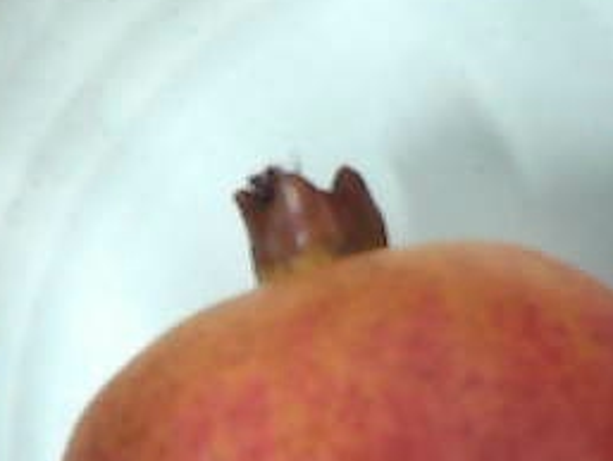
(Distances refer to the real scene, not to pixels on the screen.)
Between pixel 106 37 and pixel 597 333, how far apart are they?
0.088 m

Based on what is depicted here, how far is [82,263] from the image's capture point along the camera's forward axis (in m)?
0.165

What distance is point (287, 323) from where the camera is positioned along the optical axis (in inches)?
3.83

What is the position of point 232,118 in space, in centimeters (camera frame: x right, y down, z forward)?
(-1.1, -1.7, 16.6)

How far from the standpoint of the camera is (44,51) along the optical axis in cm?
15.3

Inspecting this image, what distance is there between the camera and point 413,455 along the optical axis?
0.285ft

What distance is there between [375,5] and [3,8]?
5.1cm

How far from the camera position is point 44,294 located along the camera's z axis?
6.46 inches

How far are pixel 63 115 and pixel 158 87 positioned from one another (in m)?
0.014

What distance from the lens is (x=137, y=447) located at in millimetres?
97

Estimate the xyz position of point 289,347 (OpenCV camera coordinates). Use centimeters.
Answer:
(-0.1, 1.0, 9.5)

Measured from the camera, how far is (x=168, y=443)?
0.095 metres

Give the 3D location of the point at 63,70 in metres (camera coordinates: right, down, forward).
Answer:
(-0.033, -0.022, 0.155)

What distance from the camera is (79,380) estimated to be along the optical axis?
0.547 ft

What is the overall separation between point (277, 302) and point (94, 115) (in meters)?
0.069

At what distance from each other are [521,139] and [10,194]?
0.239 feet

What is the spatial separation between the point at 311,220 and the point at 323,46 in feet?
0.191

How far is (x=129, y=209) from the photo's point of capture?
0.543 feet
